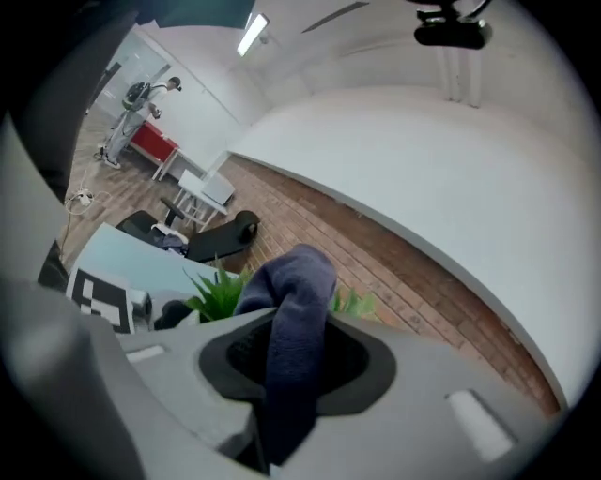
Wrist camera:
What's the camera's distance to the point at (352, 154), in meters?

0.716 meters, roughly.

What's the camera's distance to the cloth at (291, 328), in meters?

0.081 meters, roughly.

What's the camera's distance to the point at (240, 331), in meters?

0.067 meters, roughly.

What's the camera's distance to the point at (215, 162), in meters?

2.508 meters, roughly.

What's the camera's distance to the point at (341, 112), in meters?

0.999 meters, roughly.

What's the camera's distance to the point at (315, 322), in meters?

0.084 meters, roughly.

